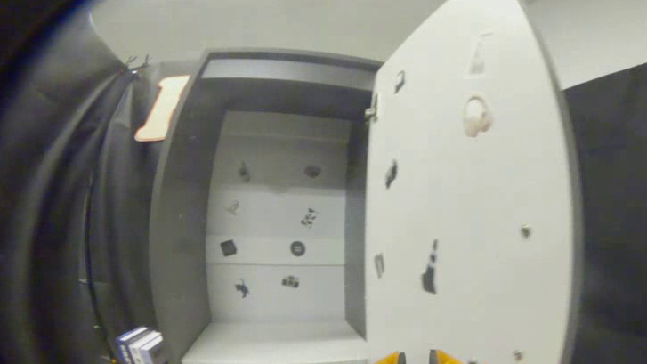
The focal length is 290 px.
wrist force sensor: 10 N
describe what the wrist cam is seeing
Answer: An open grey cabinet with a white door, small dark stickers on its back wall and more on the door, with black fabric on both sides.
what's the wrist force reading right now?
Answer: 10 N
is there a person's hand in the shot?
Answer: no, no hand visible
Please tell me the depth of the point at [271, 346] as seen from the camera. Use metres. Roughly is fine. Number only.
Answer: 0.47
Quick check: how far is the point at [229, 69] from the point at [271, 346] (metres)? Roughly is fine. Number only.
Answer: 0.58
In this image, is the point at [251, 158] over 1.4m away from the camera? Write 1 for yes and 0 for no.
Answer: 0
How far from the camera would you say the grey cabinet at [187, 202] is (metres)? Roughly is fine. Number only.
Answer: 0.54
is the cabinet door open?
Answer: yes, it's open
